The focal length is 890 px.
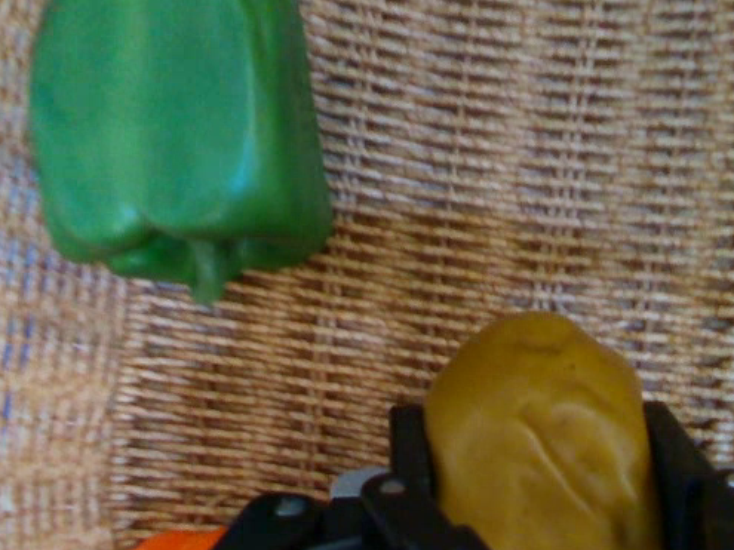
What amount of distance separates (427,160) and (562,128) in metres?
0.038

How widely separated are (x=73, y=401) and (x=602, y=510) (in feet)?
0.552

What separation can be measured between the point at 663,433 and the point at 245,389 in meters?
0.134

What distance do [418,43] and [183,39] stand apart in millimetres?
79

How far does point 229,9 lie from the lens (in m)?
0.197

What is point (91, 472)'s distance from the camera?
262mm

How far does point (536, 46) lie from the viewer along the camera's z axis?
249 millimetres

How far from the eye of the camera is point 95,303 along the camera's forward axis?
26.3 centimetres

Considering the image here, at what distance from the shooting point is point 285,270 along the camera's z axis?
0.257m

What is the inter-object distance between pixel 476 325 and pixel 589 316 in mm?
30

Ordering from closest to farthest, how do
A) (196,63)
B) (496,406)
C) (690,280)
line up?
(496,406) < (196,63) < (690,280)

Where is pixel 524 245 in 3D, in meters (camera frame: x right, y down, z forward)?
(0.043, -0.008, 0.248)

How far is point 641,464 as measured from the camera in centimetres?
15.4

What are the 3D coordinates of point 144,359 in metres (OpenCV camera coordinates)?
(-0.065, 0.025, 0.263)

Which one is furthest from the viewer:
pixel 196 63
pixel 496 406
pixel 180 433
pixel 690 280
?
pixel 180 433

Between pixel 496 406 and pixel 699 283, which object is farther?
pixel 699 283

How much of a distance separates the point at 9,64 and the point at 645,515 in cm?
19.4

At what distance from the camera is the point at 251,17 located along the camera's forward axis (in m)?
0.198

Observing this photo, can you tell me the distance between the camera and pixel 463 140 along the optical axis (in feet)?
0.821

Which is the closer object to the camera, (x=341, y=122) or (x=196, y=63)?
(x=196, y=63)

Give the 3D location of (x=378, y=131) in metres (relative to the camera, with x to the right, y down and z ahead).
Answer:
(0.003, -0.041, 0.256)

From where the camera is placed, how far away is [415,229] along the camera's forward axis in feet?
0.824

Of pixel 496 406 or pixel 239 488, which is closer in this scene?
pixel 496 406
